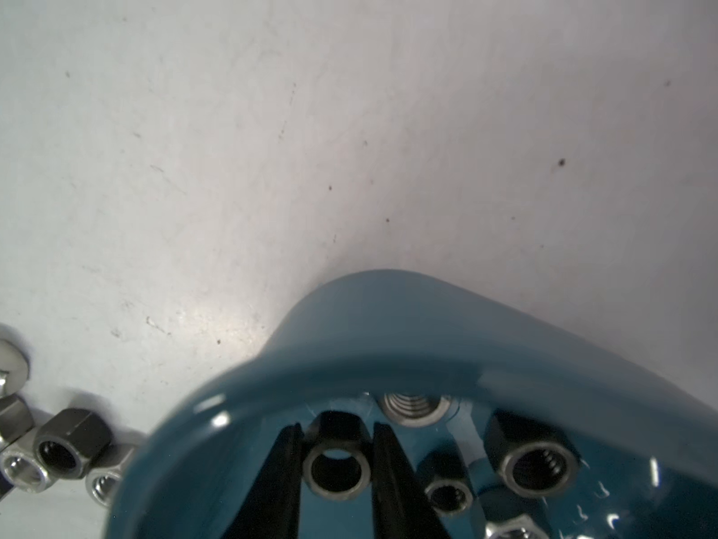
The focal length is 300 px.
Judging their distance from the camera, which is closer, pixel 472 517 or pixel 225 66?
pixel 225 66

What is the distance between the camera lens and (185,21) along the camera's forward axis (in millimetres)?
80

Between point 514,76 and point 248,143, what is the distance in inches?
2.95

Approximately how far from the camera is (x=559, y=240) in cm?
9.3

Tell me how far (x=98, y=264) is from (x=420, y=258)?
11.2cm

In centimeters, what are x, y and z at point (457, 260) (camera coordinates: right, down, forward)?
(3.0, -0.3, 9.6)

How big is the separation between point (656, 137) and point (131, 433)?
20.6 cm

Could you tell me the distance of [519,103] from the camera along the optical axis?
8.4 cm

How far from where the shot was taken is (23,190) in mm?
95

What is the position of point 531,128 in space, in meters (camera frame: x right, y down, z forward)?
(0.047, -0.036, 0.085)

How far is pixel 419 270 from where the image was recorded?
9.8 centimetres

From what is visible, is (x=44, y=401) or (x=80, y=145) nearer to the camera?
(x=80, y=145)

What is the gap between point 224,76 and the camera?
0.275 feet

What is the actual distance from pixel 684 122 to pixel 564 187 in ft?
0.10

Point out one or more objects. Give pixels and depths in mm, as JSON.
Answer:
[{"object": "black nut", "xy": [336, 461], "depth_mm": 94}]

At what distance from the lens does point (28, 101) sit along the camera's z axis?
0.286 feet

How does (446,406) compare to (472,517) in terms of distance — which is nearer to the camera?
(446,406)

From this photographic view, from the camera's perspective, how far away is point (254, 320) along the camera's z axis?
105 millimetres
